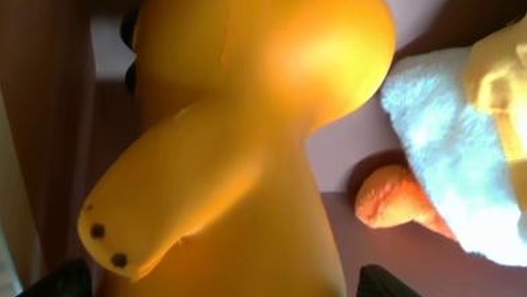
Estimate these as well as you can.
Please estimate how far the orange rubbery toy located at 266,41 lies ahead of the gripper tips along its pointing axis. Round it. 3 cm ahead.
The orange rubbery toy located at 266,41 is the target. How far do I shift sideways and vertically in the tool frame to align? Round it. Move the gripper 1 cm right and 5 cm up.
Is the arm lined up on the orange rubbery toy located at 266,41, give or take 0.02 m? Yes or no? No
